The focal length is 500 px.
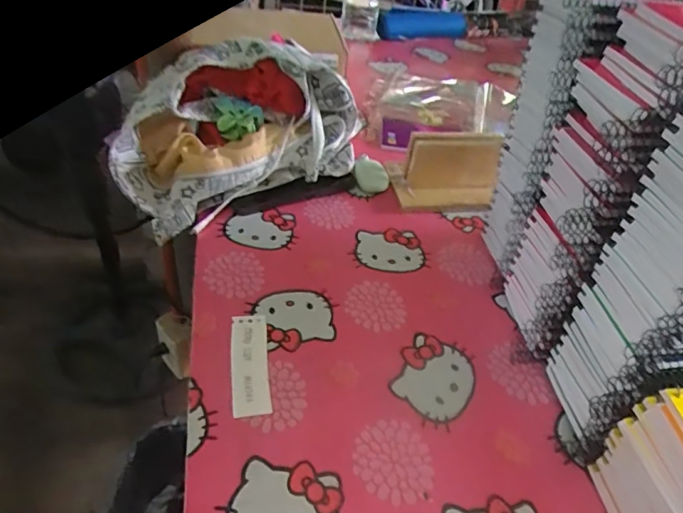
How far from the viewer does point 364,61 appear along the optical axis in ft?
3.427

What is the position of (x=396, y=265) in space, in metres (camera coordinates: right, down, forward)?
(0.062, 0.010, 0.562)

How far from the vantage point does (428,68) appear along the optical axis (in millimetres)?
1077

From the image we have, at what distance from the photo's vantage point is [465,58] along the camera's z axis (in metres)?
1.169

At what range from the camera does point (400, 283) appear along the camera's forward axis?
53.5 cm

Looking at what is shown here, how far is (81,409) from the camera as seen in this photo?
1.261m

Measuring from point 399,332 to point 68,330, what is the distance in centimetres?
129.6

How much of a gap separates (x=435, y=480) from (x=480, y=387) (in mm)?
104

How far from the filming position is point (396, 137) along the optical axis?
744 mm

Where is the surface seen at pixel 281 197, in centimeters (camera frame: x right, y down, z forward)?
(-7.5, -7.3, 62.2)

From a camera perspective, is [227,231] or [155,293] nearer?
[227,231]

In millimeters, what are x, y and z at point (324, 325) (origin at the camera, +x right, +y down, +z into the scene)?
(-16, 66, 483)

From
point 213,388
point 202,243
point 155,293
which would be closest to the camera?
point 213,388

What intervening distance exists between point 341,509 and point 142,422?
1056mm

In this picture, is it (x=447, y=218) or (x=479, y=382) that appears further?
(x=447, y=218)

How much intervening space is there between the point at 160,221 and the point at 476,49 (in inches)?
36.16

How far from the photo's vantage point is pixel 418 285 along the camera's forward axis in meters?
0.531

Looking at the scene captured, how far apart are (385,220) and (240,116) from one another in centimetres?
21.9

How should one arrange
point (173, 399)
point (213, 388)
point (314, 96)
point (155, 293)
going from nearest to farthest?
point (213, 388)
point (314, 96)
point (173, 399)
point (155, 293)

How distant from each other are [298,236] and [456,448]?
28.5cm

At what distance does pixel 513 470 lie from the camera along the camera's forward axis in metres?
0.397

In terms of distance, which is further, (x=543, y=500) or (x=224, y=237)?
(x=224, y=237)

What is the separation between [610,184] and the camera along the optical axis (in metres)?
0.357
